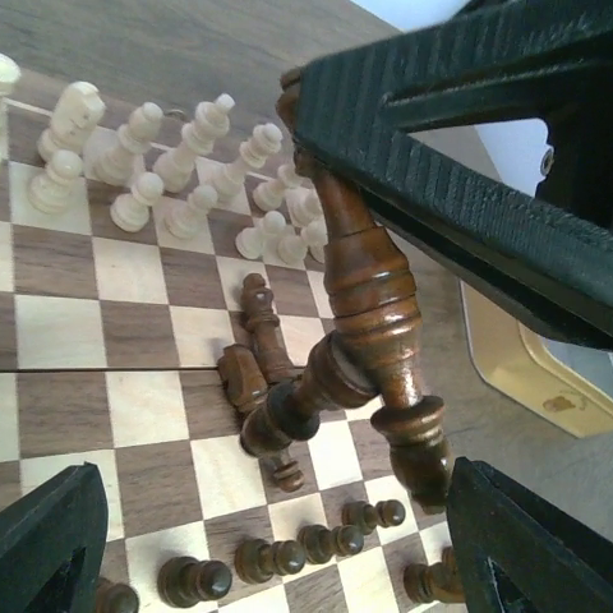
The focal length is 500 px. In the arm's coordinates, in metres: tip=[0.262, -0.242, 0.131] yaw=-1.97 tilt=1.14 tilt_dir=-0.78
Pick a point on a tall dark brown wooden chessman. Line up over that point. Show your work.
Tall dark brown wooden chessman: at (362, 360)
Spot straight below the gripper: (93, 548)
Gap right in the picture: about 0.006 m
Gap up in the picture: about 0.022 m
Picture right, in the arm's axes = (cos(yaw), sin(yaw)) = (cos(-1.97), sin(-1.97)) = (-0.389, -0.921)
Picture up, in the arm's axes = (-sin(yaw), cos(yaw)) = (0.921, -0.389)
Move = gap right * picture right + gap up * picture up = 0.006 * (-0.389, -0.921) + 0.022 * (0.921, -0.389) = (0.018, -0.014) m
Goal = tip + move = (0.262, -0.242) + (0.018, -0.014) = (0.280, -0.256) m
Length of the move = sqrt(0.018^2 + (-0.014)^2) = 0.023 m
Already lined up (within 0.02 m)? 0.023 >= 0.02, so no
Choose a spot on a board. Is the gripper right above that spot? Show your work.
Board: at (92, 383)
Spot straight below the gripper: (93, 548)
Gap right in the picture: about -0.012 m
Gap up in the picture: about 0.054 m
Picture right, in the arm's axes = (cos(yaw), sin(yaw)) = (cos(-1.97), sin(-1.97)) = (-0.389, -0.921)
Picture up, in the arm's axes = (-sin(yaw), cos(yaw)) = (0.921, -0.389)
Move = gap right * picture right + gap up * picture up = -0.012 * (-0.389, -0.921) + 0.054 * (0.921, -0.389) = (0.054, -0.010) m
Goal = tip + move = (0.262, -0.242) + (0.054, -0.010) = (0.316, -0.252) m
Length of the move = sqrt(0.054^2 + (-0.010)^2) = 0.055 m
Lined up (within 0.02 m)? 0.055 >= 0.02, so no
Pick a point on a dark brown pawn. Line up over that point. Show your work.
Dark brown pawn: at (188, 581)
Spot straight below the gripper: (93, 548)
Gap right in the picture: about 0.026 m
Gap up in the picture: about -0.008 m
Picture right, in the arm's axes = (cos(yaw), sin(yaw)) = (cos(-1.97), sin(-1.97)) = (-0.389, -0.921)
Picture up, in the arm's axes = (-sin(yaw), cos(yaw)) = (0.921, -0.389)
Move = gap right * picture right + gap up * picture up = 0.026 * (-0.389, -0.921) + (-0.008) * (0.921, -0.389) = (-0.017, -0.021) m
Goal = tip + move = (0.262, -0.242) + (-0.017, -0.021) = (0.245, -0.263) m
Length of the move = sqrt((-0.017)^2 + (-0.021)^2) = 0.027 m
Already lined up (within 0.02 m)? 0.027 >= 0.02, so no
